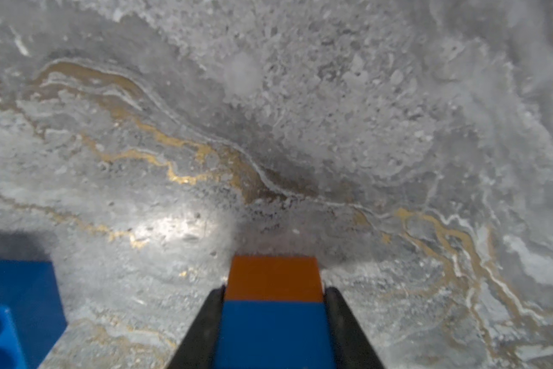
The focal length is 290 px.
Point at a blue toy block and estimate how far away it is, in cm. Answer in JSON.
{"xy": [273, 351], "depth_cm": 7.0}
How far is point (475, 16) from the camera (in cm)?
7.6
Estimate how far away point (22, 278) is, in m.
0.095
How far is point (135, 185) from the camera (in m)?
0.091
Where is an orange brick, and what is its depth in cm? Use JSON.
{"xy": [264, 278], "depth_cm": 9.0}
